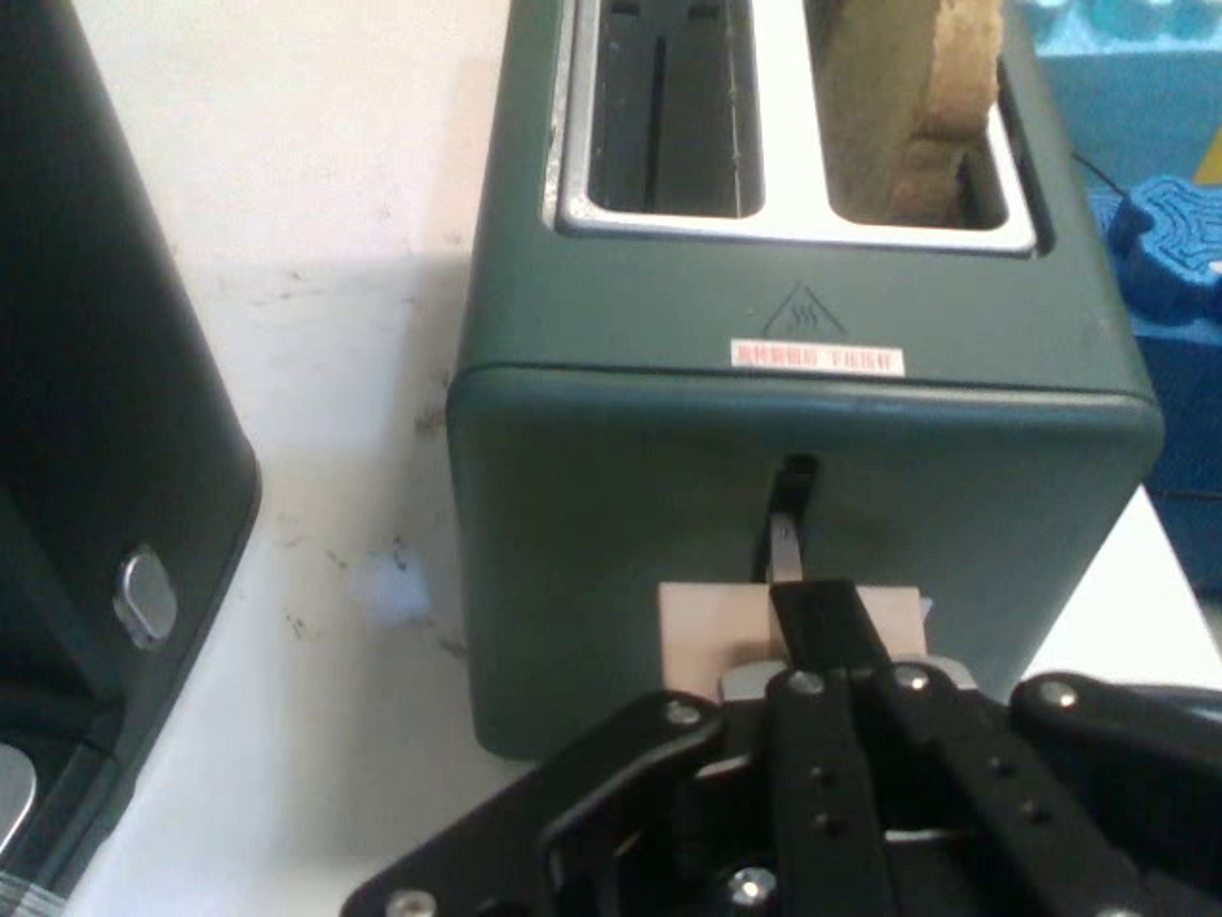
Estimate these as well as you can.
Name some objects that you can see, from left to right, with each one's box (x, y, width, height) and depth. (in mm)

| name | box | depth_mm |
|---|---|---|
| green toaster | [447, 0, 714, 757] | 205 |
| bread slice | [813, 0, 189, 225] | 246 |
| blue plastic object | [1020, 0, 202, 185] | 1036 |
| blue plastic object | [1090, 176, 132, 418] | 801 |

